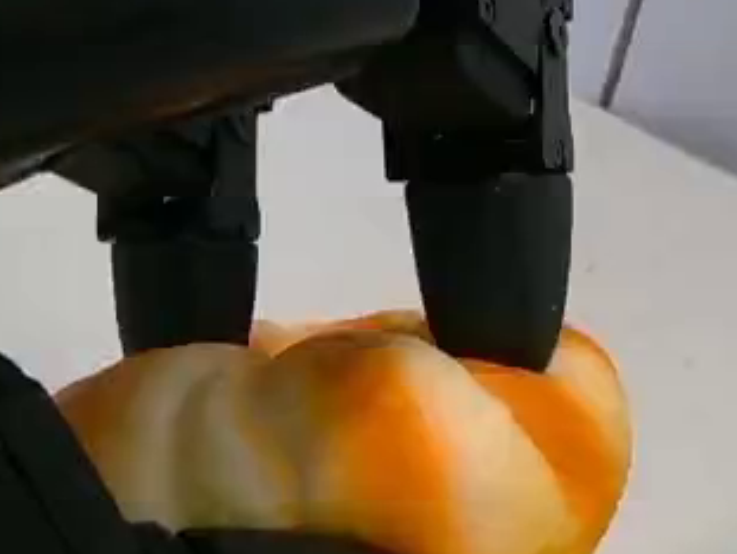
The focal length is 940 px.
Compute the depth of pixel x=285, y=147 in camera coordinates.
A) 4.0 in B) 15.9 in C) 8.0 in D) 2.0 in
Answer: B
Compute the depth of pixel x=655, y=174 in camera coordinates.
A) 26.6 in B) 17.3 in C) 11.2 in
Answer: B
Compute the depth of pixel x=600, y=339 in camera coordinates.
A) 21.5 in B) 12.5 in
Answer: B
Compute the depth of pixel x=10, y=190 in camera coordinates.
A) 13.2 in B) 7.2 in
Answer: A
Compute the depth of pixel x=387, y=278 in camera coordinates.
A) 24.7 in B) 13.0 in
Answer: B
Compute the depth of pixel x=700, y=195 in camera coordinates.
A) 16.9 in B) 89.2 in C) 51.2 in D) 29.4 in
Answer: A
